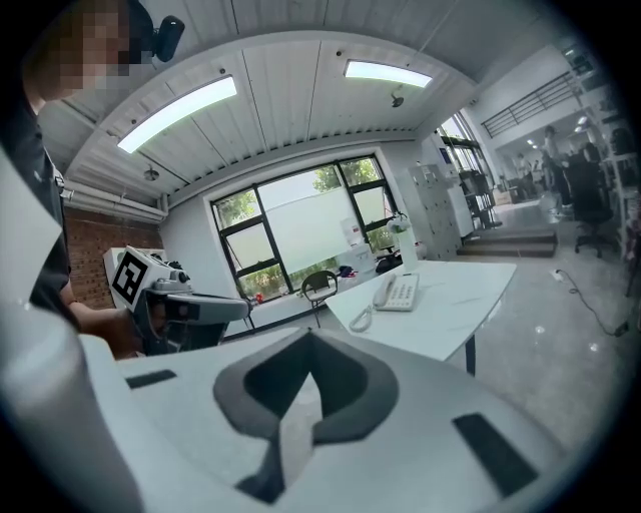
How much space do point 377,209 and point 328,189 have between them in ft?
3.76

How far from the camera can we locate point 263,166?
7.777 feet

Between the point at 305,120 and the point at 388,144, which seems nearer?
the point at 305,120

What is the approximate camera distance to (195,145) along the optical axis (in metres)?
1.42

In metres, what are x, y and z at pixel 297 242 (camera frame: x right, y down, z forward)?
(-0.334, -0.248, 2.767)

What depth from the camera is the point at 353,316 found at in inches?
23.68

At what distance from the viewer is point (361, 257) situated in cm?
227.2

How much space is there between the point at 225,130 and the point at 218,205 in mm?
1513

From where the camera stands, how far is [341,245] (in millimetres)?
2886

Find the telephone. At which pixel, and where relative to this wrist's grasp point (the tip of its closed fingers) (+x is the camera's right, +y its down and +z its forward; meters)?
(398,293), offset (0.336, 0.094, 0.448)

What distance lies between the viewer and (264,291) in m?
2.75

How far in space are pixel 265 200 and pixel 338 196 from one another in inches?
54.97

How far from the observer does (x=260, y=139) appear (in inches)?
75.43

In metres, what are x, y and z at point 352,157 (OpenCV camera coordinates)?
(0.774, -2.122, 2.876)

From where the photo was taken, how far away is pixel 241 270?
8.752 ft

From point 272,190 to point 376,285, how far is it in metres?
2.62

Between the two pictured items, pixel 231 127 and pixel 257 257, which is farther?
pixel 257 257
